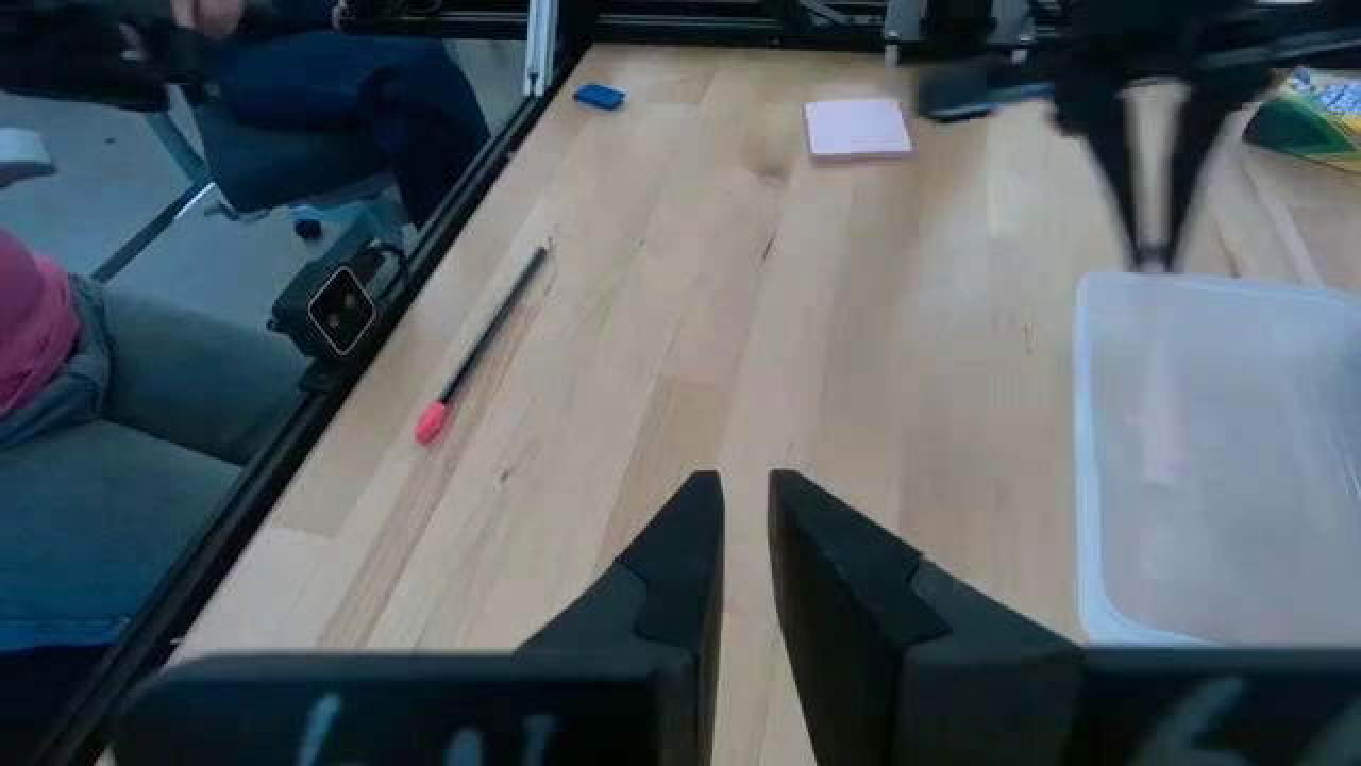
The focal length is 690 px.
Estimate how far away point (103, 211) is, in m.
2.114
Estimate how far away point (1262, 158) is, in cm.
49.3
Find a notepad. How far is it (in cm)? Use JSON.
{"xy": [855, 130], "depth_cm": 55.5}
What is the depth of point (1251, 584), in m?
0.306
